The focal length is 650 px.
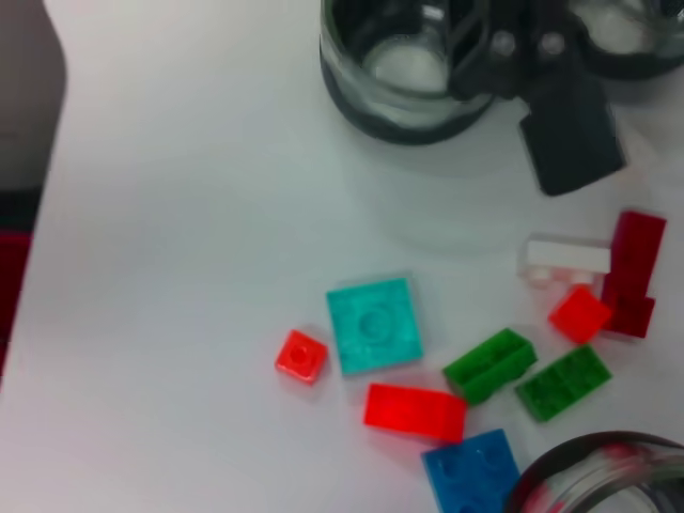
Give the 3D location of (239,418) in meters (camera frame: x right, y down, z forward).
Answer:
(-0.041, 0.059, 0.243)

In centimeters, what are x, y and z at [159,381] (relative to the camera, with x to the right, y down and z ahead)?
(-7.1, 4.5, 24.6)

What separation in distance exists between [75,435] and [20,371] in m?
0.03

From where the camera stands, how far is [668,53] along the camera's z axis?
0.27 metres

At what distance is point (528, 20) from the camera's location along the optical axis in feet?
0.60

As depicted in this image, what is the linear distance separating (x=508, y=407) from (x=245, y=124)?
6.18 inches

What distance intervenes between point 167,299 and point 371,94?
111 millimetres

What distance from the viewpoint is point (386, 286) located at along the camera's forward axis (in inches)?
9.92

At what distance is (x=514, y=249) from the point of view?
26.4cm

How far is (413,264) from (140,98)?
135mm

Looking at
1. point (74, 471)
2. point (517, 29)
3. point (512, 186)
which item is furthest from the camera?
point (512, 186)

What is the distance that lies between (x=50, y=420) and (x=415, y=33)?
0.710 ft

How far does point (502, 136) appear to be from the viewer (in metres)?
0.28

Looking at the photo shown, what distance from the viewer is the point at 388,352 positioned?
245 mm

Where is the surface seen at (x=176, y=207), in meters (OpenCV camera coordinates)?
(-0.070, -0.021, 0.264)

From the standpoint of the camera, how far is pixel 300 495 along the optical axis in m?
0.24

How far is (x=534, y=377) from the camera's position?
0.24 meters

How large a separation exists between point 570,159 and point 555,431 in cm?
10.9

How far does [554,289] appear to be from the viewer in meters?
0.26

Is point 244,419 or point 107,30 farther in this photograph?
point 107,30

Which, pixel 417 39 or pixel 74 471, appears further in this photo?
pixel 417 39

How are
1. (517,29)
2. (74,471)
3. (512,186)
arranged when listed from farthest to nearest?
(512,186), (74,471), (517,29)

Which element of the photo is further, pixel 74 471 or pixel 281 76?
pixel 281 76
